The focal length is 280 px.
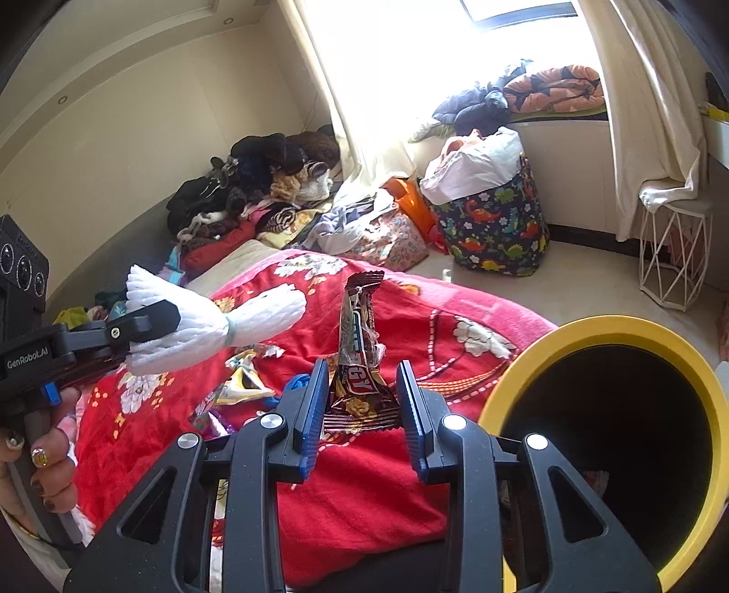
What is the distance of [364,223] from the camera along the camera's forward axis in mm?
1413

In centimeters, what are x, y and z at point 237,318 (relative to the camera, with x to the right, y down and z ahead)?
(-8.3, 1.3, 17.3)

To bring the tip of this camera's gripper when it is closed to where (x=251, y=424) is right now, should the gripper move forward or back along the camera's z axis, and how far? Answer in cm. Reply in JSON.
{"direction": "back", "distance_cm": 5.4}

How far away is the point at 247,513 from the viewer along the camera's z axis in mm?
44

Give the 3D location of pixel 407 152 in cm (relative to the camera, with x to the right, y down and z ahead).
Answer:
(27.7, -91.4, 155.3)

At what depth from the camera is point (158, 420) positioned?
34.4cm

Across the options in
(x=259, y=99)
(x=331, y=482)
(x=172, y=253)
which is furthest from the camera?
(x=259, y=99)

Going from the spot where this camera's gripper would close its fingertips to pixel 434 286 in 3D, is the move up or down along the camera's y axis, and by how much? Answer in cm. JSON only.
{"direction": "up", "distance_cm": 5.6}

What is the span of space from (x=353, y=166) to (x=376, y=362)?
1.814 m

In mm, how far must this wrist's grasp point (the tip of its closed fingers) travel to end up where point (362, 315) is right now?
29

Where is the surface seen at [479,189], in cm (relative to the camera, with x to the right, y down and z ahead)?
(45.1, -42.6, 95.6)

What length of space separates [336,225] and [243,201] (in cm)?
66.7

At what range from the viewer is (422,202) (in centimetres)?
168.1

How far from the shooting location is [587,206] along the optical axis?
3.133 ft

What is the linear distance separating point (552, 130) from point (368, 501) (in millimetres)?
1439

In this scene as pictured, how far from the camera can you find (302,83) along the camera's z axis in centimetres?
198.8

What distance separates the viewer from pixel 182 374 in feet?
1.506

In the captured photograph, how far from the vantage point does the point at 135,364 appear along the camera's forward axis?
11.0cm

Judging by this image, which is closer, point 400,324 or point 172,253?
point 400,324

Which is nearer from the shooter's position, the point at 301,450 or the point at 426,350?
the point at 301,450

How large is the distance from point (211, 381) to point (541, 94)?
153.3cm

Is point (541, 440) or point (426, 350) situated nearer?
point (541, 440)

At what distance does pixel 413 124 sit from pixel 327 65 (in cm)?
70.0

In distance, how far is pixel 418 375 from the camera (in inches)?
11.23

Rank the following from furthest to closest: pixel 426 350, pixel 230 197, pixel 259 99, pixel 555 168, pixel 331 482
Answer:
pixel 259 99
pixel 230 197
pixel 555 168
pixel 426 350
pixel 331 482

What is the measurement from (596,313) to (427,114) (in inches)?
62.40

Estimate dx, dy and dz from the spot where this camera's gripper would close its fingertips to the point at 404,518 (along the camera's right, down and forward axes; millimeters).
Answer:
(33, 143, 47)
